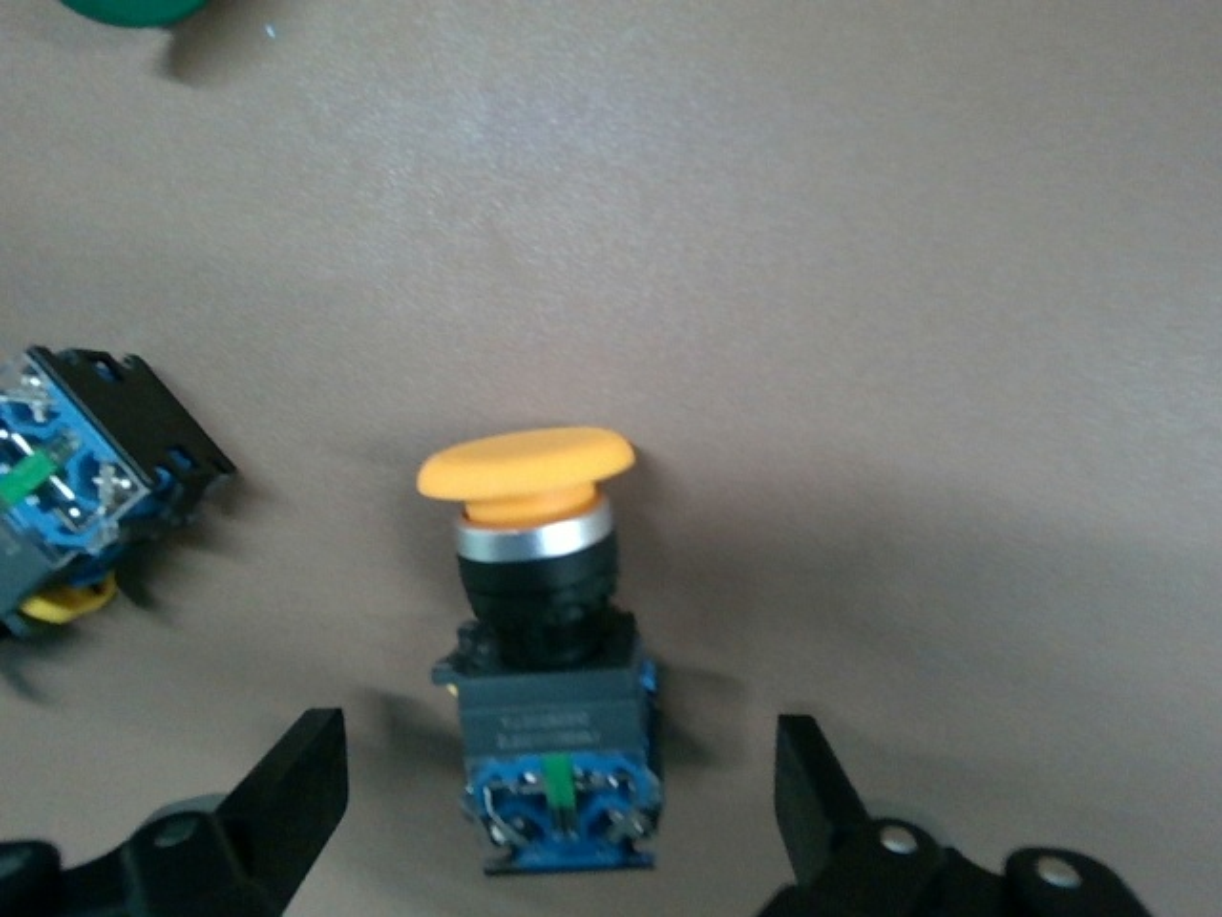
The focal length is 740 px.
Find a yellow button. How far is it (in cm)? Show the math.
Pixel: (537, 476)
Opposite edges: (424, 494), (632, 462)
Size in the image = √((632 - 424)² + (494 - 462)²) = 210 px
True size ≈ 3.6 cm
Distance = focal length · true size / size in the image = 740 · 3.6 / 210 = 12.7 cm
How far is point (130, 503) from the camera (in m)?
0.130
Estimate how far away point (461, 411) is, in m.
0.151
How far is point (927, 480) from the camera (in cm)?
14.7
